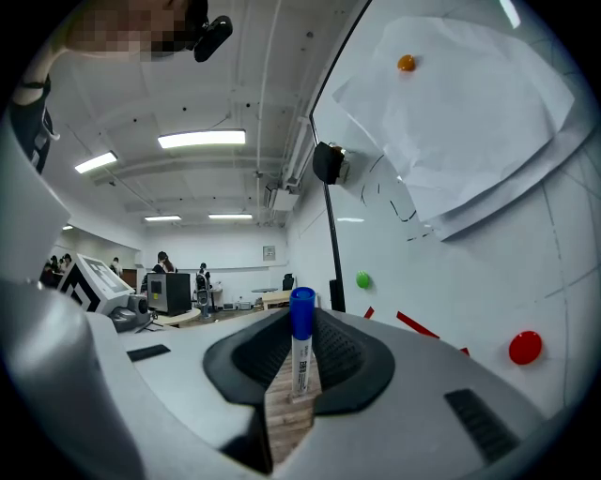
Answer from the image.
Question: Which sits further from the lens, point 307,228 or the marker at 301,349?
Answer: point 307,228

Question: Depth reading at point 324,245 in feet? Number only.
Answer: 7.8

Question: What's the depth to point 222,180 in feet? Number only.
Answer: 10.1

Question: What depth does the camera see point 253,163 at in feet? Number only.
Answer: 8.9

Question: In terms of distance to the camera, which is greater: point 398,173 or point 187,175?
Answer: point 187,175

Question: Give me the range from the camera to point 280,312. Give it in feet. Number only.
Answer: 0.3

